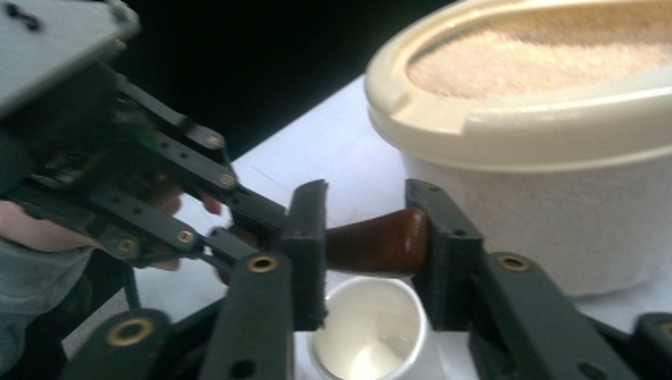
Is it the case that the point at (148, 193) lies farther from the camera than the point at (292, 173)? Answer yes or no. No.
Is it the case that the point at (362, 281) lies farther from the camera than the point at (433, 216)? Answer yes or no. Yes.
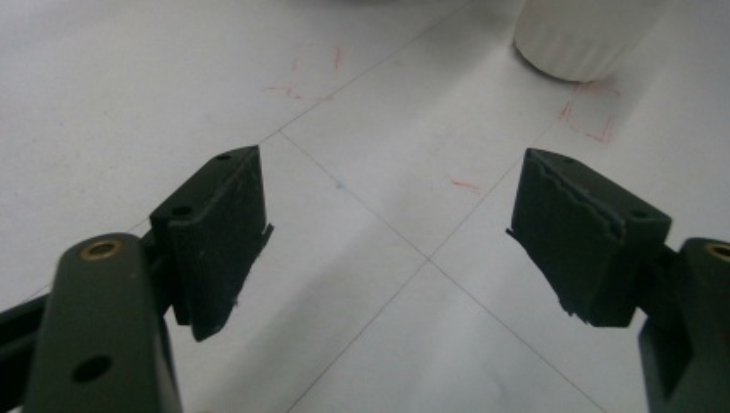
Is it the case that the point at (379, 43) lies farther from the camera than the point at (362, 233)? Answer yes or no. Yes.
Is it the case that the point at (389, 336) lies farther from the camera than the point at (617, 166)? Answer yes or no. No.
